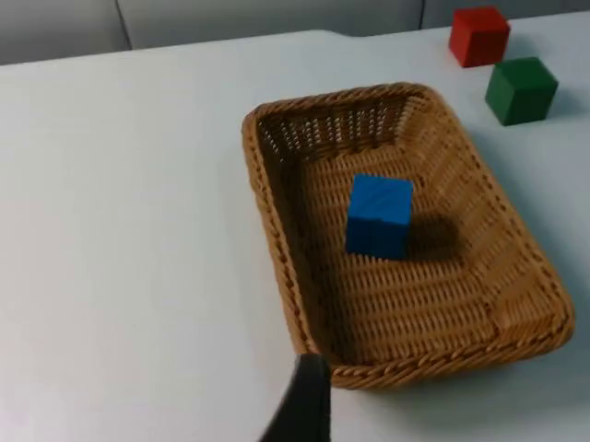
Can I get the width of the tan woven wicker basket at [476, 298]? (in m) About 0.197 metres.
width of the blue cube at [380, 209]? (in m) About 0.050 metres, judging by the image.
